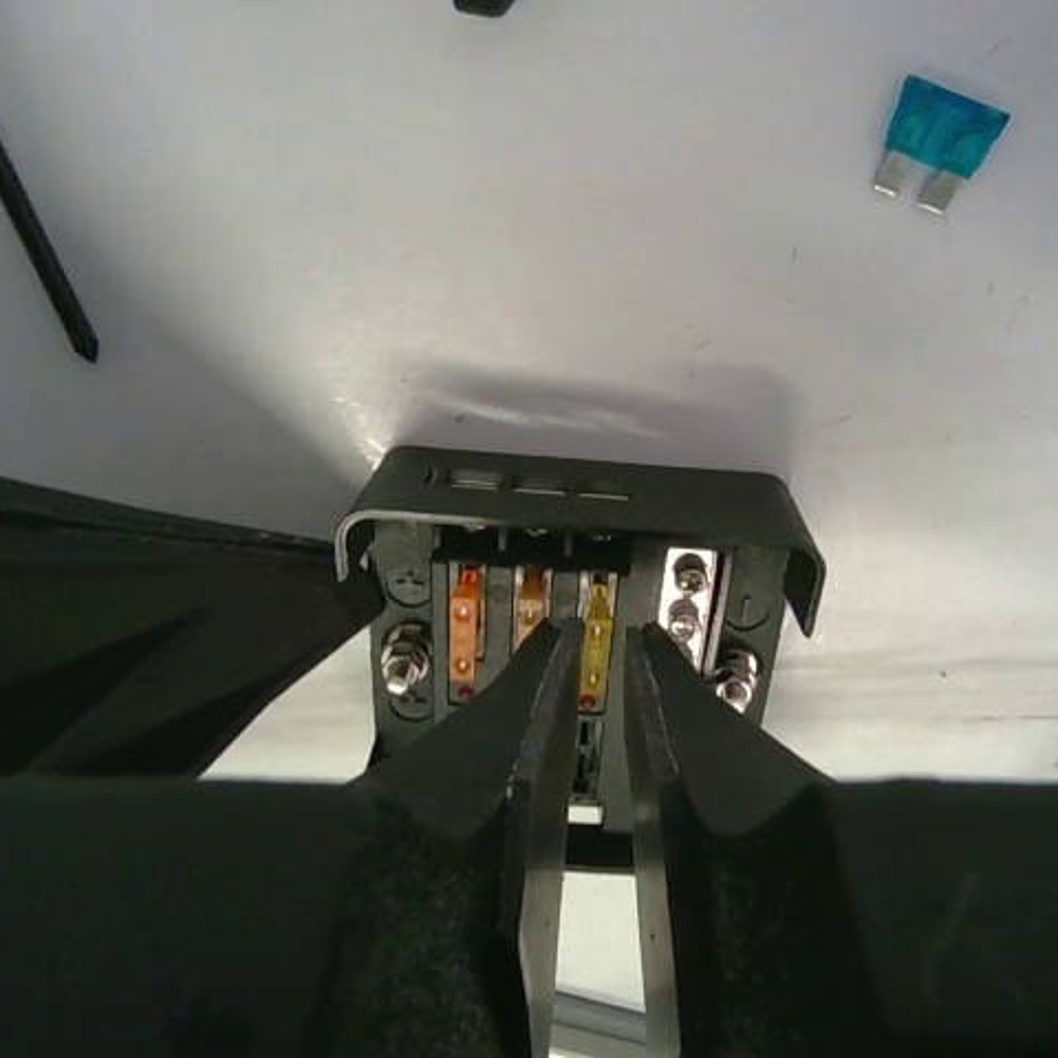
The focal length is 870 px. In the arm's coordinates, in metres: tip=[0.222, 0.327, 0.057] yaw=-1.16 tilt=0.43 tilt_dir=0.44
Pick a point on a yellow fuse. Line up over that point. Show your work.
Yellow fuse: at (602, 589)
Going straight down, the gripper lands at: (587, 599)
Gap right in the image ≈ 0.003 m
Gap up in the image ≈ 0.002 m
Image right, in the arm's axes = (cos(yaw), sin(yaw)) = (cos(-1.16), sin(-1.16)) = (0.399, -0.917)
Image up, in the arm's axes = (-sin(yaw), cos(yaw)) = (0.917, 0.399)
Move = gap right × image right + gap up × image up = 0.003 × (0.399, -0.917) + 0.002 × (0.917, 0.399) = (0.003, -0.002) m
Target = tip + move = (0.222, 0.327) + (0.003, -0.002) = (0.225, 0.325) m
Length of the move = √(0.003² + (-0.002)²) = 0.004 m
Lined up before the move (within 0.02 m)? 0.004 < 0.02, so yes
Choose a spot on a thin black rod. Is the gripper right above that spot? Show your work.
Thin black rod: at (5, 188)
Going straight down, the gripper lands at: (587, 599)
Gap right in the image ≈ -0.099 m
Gap up in the image ≈ 0.071 m
Image right, in the arm's axes = (cos(yaw), sin(yaw)) = (cos(-1.16), sin(-1.16)) = (0.399, -0.917)
Image up, in the arm's axes = (-sin(yaw), cos(yaw)) = (0.917, 0.399)
Move = gap right × image right + gap up × image up = -0.099 × (0.399, -0.917) + 0.071 × (0.917, 0.399) = (0.026, 0.119) m
Target = tip + move = (0.222, 0.327) + (0.026, 0.119) = (0.248, 0.446) m
Length of the move = √(0.026² + 0.119²) = 0.122 m
Lined up (within 0.02 m)? 0.122 ≥ 0.02, so no
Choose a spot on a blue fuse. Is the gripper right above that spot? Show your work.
Blue fuse: at (946, 131)
Going straight down, the gripper lands at: (587, 599)
Gap right in the image ≈ 0.062 m
Gap up in the image ≈ 0.079 m
Image right, in the arm's axes = (cos(yaw), sin(yaw)) = (cos(-1.16), sin(-1.16)) = (0.399, -0.917)
Image up, in the arm's axes = (-sin(yaw), cos(yaw)) = (0.917, 0.399)
Move = gap right × image right + gap up × image up = 0.062 × (0.399, -0.917) + 0.079 × (0.917, 0.399) = (0.097, -0.025) m
Target = tip + move = (0.222, 0.327) + (0.097, -0.025) = (0.319, 0.302) m
Length of the move = √(0.097² + (-0.025)²) = 0.100 m
Lined up (within 0.02 m)? 0.100 ≥ 0.02, so no
